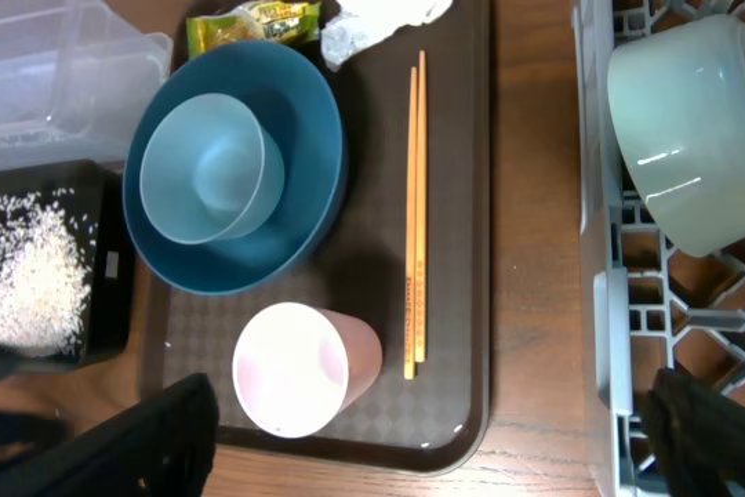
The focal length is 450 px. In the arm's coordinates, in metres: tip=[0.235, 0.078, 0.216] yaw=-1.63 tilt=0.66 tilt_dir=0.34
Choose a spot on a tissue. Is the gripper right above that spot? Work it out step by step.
Tissue: pixel (367, 21)
Where the gripper would land: (519, 352)
Offset right in the picture ≈ -0.108 m
Offset up in the picture ≈ 0.255 m
Picture right, in the arm's axes = (cos(yaw), sin(yaw)) = (cos(-1.63), sin(-1.63)) = (-0.059, -0.998)
Picture up, in the arm's axes = (-sin(yaw), cos(yaw)) = (0.998, -0.059)
Move = offset right · picture right + offset up · picture up = -0.108 · (-0.059, -0.998) + 0.255 · (0.998, -0.059) = (0.261, 0.093) m
Goal = tip + move = (0.235, 0.078) + (0.261, 0.093) = (0.496, 0.171) m
Distance to move = √(0.261² + 0.093²) = 0.277 m
Lined up (within 0.02 m)? 0.277 ≥ 0.02, so no
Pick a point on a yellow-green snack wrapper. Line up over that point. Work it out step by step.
Yellow-green snack wrapper: pixel (249, 26)
Where the gripper would land: (519, 352)
Offset right in the picture ≈ -0.226 m
Offset up in the picture ≈ 0.277 m
Picture right, in the arm's axes = (cos(yaw), sin(yaw)) = (cos(-1.63), sin(-1.63)) = (-0.059, -0.998)
Picture up, in the arm's axes = (-sin(yaw), cos(yaw)) = (0.998, -0.059)
Move = offset right · picture right + offset up · picture up = -0.226 · (-0.059, -0.998) + 0.277 · (0.998, -0.059) = (0.290, 0.209) m
Goal = tip + move = (0.235, 0.078) + (0.290, 0.209) = (0.525, 0.287) m
Distance to move = √(0.290² + 0.209²) = 0.357 m
Lined up before the move (within 0.02 m)? 0.357 ≥ 0.02, so no
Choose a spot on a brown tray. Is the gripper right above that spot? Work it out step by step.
Brown tray: pixel (410, 428)
Where the gripper would land: (519, 352)
Offset right in the picture ≈ -0.078 m
Offset up in the picture ≈ -0.056 m
Picture right, in the arm's axes = (cos(yaw), sin(yaw)) = (cos(-1.63), sin(-1.63)) = (-0.059, -0.998)
Picture up, in the arm's axes = (-sin(yaw), cos(yaw)) = (0.998, -0.059)
Move = offset right · picture right + offset up · picture up = -0.078 · (-0.059, -0.998) + (-0.056) · (0.998, -0.059) = (-0.051, 0.081) m
Goal = tip + move = (0.235, 0.078) + (-0.051, 0.081) = (0.184, 0.159) m
Distance to move = √((-0.051)² + 0.081²) = 0.096 m
Lined up (within 0.02 m)? 0.096 ≥ 0.02, so no
